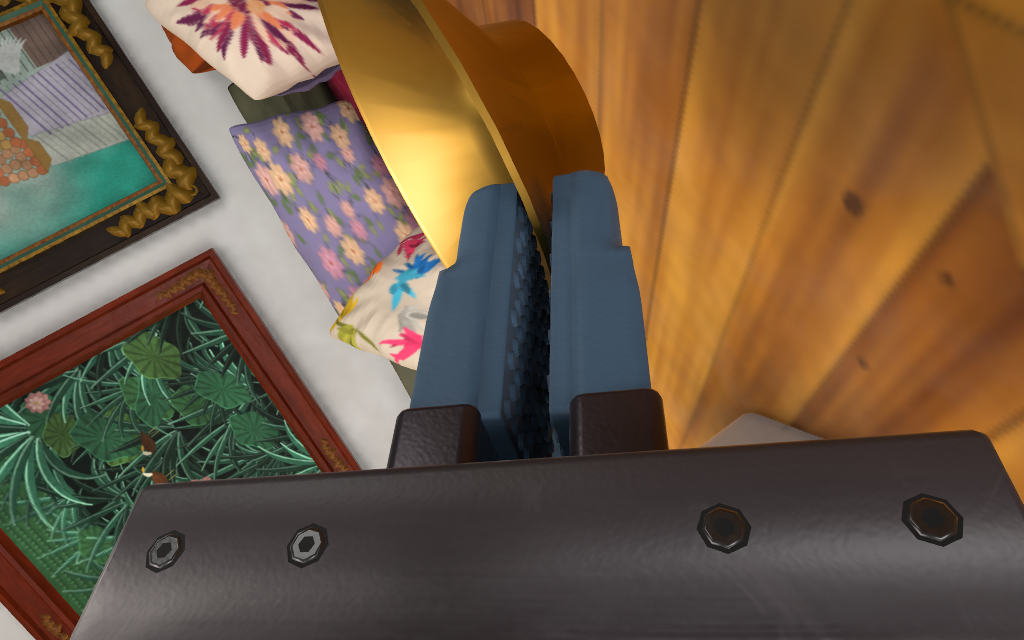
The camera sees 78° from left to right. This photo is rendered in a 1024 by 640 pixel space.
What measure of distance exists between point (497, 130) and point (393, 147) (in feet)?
0.367

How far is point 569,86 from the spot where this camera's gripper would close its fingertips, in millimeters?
40

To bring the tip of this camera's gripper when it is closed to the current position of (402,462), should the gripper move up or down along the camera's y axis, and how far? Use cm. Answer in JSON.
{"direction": "down", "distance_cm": 3.2}

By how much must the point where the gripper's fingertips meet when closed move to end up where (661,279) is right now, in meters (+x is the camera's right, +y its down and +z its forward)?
(0.074, -0.008, 0.220)

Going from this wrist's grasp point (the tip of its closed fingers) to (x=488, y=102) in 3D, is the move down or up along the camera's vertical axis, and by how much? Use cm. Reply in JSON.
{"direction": "up", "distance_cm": 2.2}

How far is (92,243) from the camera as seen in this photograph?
1798 millimetres

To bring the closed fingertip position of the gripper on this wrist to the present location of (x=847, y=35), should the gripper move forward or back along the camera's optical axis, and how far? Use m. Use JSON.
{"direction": "forward", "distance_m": 0.044}

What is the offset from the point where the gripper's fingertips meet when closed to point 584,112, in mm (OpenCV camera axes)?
(8, -33, 12)

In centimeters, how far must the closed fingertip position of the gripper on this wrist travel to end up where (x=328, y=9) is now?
9.9

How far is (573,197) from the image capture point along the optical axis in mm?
109

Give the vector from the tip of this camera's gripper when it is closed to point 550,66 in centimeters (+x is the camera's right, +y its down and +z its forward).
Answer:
(0.0, -4.2, 1.0)

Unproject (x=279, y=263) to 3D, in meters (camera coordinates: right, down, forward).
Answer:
(-0.734, -0.178, 1.995)

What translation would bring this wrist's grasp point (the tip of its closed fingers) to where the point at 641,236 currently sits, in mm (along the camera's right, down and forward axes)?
(62, -31, 212)

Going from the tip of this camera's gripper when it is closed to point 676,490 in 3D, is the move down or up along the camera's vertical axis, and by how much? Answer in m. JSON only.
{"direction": "down", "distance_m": 0.031}

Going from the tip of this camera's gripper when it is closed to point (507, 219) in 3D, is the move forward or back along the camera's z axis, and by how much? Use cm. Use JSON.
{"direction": "back", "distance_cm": 2.0}

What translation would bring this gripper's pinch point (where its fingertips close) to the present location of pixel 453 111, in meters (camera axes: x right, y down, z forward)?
(-0.025, -0.046, 0.052)

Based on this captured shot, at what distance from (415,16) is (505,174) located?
5.1 centimetres

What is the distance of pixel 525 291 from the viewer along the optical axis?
0.107 metres

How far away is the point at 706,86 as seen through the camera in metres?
0.234
